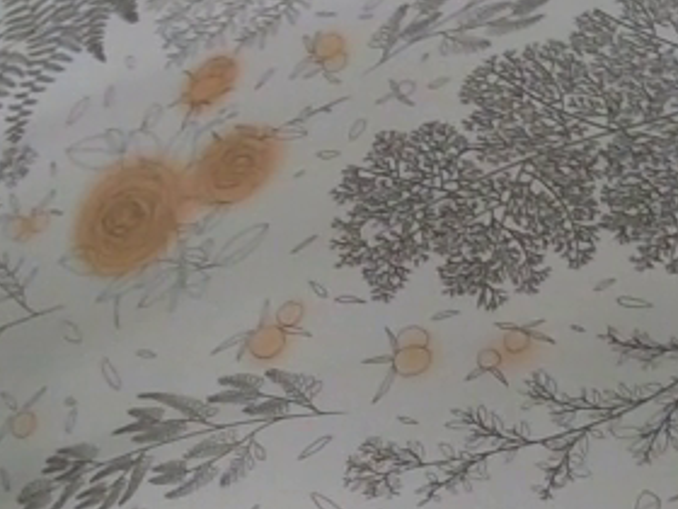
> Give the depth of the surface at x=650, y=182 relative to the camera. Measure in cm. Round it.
27
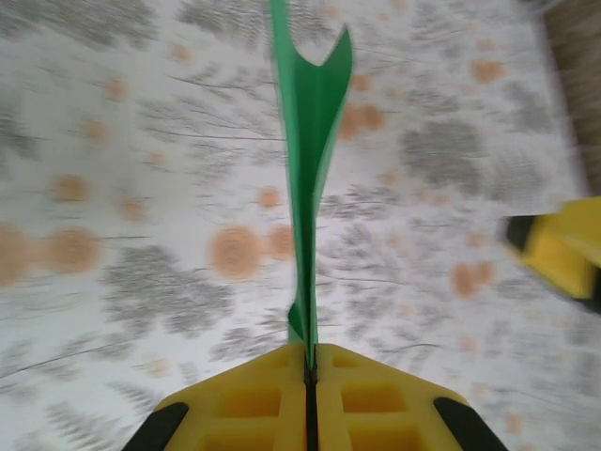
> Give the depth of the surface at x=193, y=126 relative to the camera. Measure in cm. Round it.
28
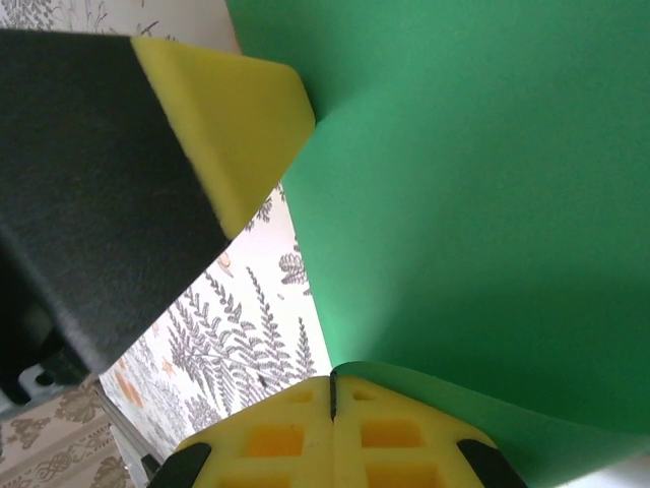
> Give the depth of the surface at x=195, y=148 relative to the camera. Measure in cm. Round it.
6
